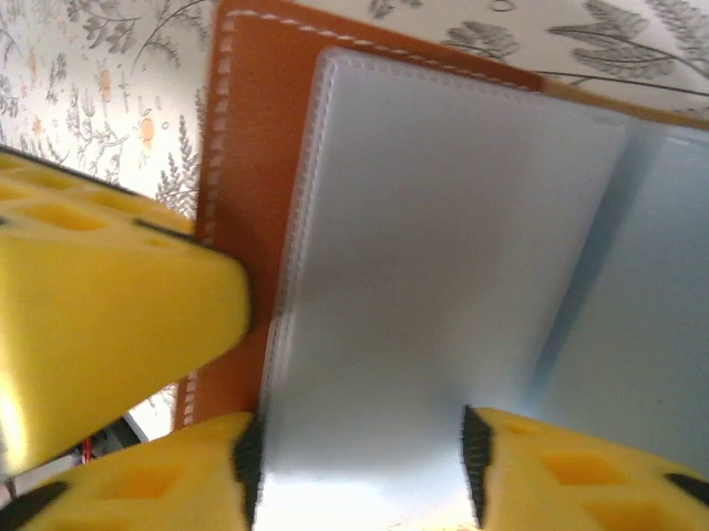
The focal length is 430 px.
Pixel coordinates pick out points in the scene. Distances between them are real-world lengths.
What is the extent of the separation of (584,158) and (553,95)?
0.80 inches

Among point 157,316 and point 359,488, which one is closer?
point 157,316

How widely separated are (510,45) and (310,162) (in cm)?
6.3

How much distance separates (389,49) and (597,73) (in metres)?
0.050

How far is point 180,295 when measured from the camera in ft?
0.223

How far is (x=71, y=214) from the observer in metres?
0.068

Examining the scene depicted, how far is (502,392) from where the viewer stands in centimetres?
10.4

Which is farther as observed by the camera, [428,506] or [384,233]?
[428,506]

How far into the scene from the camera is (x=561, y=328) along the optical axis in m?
0.101

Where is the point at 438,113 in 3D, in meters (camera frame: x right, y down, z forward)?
(0.013, -0.025, 0.070)

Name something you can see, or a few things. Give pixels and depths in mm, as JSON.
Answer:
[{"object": "light-blue credit card", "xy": [371, 365], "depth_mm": 89}]

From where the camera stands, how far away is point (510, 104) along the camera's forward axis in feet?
0.243

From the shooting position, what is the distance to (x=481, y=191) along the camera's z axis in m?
0.080

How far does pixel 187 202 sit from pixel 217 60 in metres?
0.152

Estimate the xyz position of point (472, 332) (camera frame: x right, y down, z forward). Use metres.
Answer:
(0.025, 0.015, 0.094)

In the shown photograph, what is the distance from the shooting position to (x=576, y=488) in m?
0.059

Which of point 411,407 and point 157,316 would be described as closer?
point 157,316

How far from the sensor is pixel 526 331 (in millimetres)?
99
